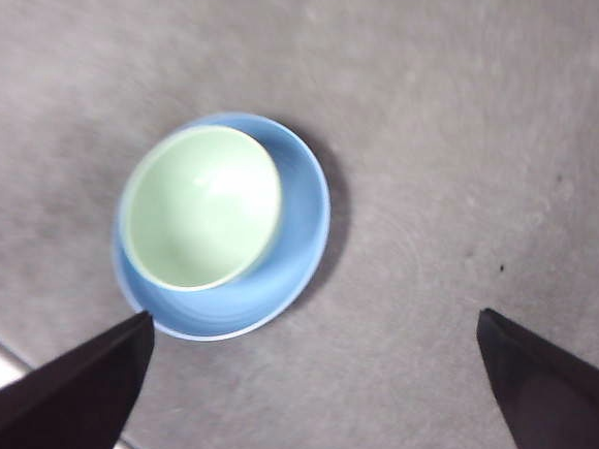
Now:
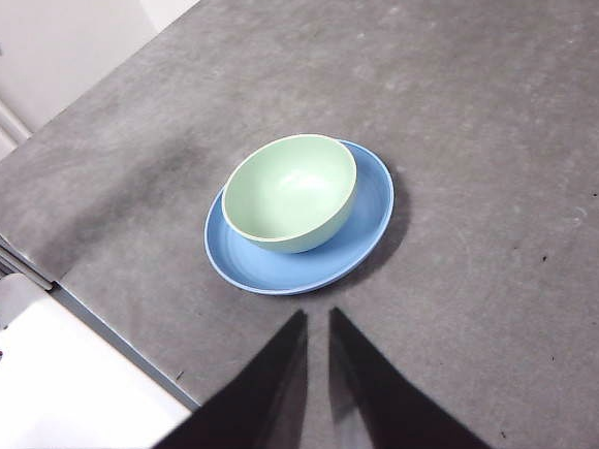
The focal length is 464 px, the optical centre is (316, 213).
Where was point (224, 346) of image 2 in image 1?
[165, 393]
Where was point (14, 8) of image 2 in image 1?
out of view
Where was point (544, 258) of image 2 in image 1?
[502, 268]
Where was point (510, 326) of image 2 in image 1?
[466, 356]
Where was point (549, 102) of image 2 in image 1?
[509, 38]
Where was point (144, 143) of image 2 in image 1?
[20, 118]
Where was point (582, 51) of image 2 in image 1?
out of view
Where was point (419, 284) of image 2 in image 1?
[367, 307]
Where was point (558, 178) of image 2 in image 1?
[518, 155]
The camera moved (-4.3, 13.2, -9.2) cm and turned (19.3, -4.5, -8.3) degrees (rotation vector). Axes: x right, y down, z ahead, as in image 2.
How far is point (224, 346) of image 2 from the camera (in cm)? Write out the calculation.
Same point in image 1: (165, 393)
Lens distortion: small
Without the rotation = (165, 393) rotated by (-19.3, 4.5, 8.3) degrees = (136, 571)
Disparity in y = 571 - 346 = 225 px
Pixels from centre = 571 - 213 = 358 px
Depth = (focal length × move down - pixels from centre × move ahead) / disparity = (464 × 13.2 - 358 × (-9.2)) / 225 = (6124.8 - (-3293.6)) / 225 = 9418.4 / 225 = 41.9 cm
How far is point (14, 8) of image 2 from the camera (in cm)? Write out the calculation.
Same point in image 1: out of view, so can't triangulate
Depth by eye ≈ 123.4 cm
